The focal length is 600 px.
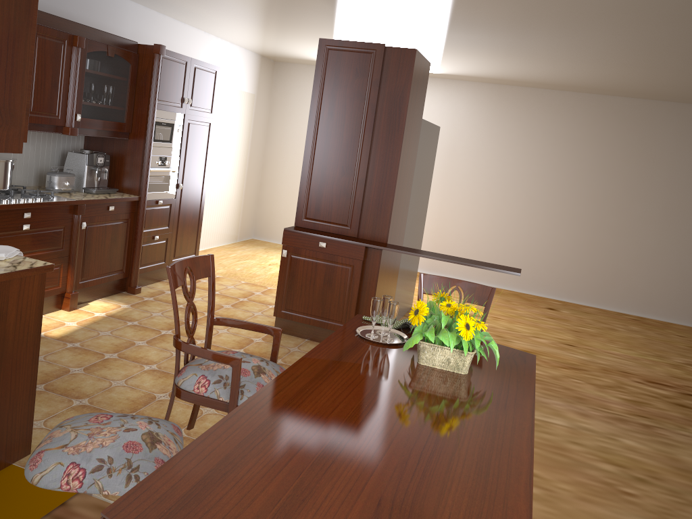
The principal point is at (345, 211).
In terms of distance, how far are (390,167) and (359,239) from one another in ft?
1.87

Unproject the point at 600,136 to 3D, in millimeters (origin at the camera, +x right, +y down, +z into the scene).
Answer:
(2948, -875, 6922)

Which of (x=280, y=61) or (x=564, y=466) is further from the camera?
(x=280, y=61)

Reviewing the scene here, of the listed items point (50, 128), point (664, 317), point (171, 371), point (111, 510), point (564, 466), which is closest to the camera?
point (111, 510)

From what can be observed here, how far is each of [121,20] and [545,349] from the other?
15.1 feet

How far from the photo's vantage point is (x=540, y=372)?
14.6ft

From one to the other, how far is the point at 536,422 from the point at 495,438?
7.31ft

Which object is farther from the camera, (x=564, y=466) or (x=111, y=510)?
(x=564, y=466)

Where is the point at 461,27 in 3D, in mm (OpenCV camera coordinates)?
(865, -1376, 4459)

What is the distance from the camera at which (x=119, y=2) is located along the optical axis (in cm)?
513

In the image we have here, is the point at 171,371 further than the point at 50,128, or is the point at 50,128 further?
the point at 50,128

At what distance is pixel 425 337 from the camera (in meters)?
2.03

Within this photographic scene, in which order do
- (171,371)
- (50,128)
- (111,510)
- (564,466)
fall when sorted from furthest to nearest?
(50,128)
(171,371)
(564,466)
(111,510)

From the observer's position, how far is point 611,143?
22.6 ft

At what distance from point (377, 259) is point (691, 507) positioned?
2252mm

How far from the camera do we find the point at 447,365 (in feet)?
6.59

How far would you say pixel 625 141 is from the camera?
6.84 m

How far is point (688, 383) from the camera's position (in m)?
4.69

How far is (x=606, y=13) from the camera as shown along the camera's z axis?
3.56 m

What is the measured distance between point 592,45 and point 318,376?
3699 mm

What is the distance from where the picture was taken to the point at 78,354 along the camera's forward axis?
3571 millimetres

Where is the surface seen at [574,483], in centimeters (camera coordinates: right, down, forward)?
(111, 132, 291)

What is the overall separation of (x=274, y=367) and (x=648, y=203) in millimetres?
5893
